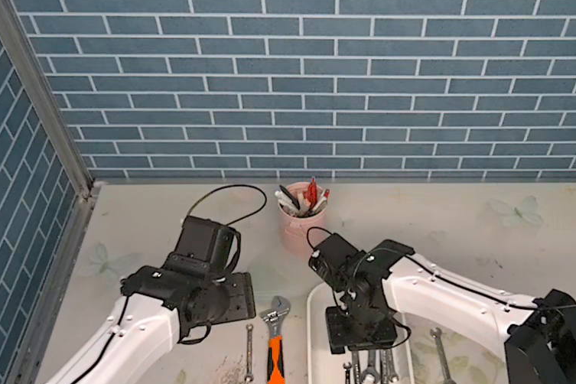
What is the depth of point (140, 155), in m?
1.216
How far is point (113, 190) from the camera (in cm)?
123.2
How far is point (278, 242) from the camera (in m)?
1.125
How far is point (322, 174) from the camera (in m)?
1.256
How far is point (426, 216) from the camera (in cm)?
116.5
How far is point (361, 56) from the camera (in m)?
1.029
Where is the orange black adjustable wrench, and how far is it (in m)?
(280, 307), 1.017 m
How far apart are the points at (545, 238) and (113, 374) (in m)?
0.914
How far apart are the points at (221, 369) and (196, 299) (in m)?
0.373
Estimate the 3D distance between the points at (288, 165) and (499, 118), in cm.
45.5
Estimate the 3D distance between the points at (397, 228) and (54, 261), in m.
0.708
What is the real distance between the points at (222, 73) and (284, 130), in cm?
17.4
